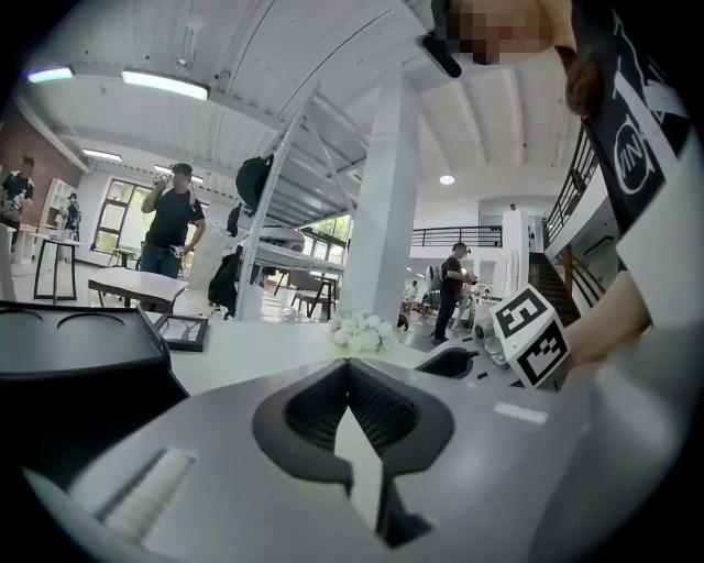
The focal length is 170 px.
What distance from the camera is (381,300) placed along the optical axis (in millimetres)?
706

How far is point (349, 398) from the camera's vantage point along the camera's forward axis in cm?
9.5

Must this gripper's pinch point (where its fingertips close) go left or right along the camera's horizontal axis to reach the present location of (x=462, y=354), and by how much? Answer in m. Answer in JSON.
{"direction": "right", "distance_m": 0.142}

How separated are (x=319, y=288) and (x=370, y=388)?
1.528 m

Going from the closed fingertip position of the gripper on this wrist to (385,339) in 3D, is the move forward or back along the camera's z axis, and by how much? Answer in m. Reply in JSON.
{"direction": "forward", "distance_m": 0.331}

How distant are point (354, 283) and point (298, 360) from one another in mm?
490

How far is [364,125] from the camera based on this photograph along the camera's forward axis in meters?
1.519

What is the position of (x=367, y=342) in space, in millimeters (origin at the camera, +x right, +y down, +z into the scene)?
(54, 171, 416)

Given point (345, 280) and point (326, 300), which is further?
point (326, 300)

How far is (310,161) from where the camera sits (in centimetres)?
120.9

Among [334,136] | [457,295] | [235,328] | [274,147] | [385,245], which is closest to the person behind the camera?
[235,328]

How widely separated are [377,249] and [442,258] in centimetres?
656.7

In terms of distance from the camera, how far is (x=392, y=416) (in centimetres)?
6.4

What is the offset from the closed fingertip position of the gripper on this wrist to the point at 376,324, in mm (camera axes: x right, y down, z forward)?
(71, 74, 322)

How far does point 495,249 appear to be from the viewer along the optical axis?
462.1 centimetres

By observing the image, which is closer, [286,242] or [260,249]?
[260,249]

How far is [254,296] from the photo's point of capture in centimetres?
158.5

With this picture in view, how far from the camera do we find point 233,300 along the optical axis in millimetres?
553

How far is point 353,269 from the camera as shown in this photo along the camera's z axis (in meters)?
0.780

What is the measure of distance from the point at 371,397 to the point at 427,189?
328.74 inches

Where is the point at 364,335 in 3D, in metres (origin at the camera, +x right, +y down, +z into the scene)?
(0.046, 0.153, 0.418)

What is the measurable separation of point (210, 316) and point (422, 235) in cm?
762.1

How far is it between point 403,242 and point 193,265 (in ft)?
16.918

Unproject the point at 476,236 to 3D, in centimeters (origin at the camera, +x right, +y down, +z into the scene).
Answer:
(493.4, -154.9, 528.3)

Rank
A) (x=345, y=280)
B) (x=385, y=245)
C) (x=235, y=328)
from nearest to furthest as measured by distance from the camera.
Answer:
1. (x=235, y=328)
2. (x=385, y=245)
3. (x=345, y=280)

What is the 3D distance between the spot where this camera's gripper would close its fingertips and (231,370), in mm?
240

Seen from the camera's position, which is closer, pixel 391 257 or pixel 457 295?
pixel 391 257
